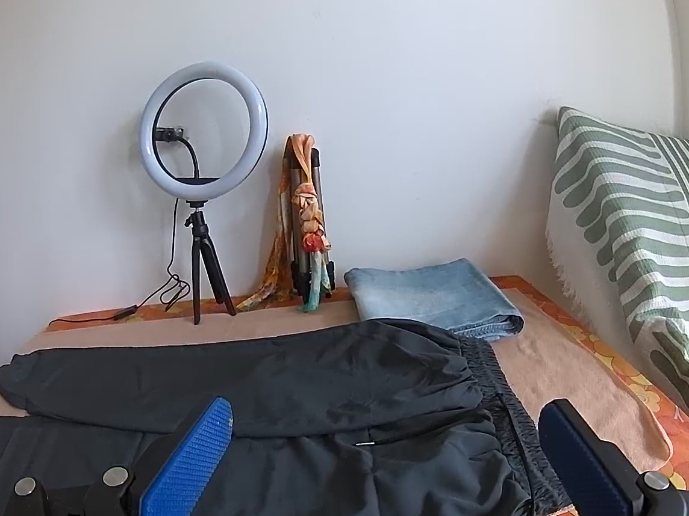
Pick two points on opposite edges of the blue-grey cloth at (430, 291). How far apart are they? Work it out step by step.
Real size: about 32.3 cm
Edges: (345, 277), (513, 305)
Size in the image = sqrt((513 - 345)^2 + (305 - 277)^2) = 170 px
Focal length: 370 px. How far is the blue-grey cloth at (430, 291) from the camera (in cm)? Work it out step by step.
Depth = focal length * real size / size in the image = 370 * 32.3 / 170 = 70.3 cm
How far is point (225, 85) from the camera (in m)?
0.605
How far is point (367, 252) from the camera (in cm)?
78.4
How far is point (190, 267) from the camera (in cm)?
71.2
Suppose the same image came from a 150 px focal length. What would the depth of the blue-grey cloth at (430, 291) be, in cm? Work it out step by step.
Depth = focal length * real size / size in the image = 150 * 32.3 / 170 = 28.5 cm
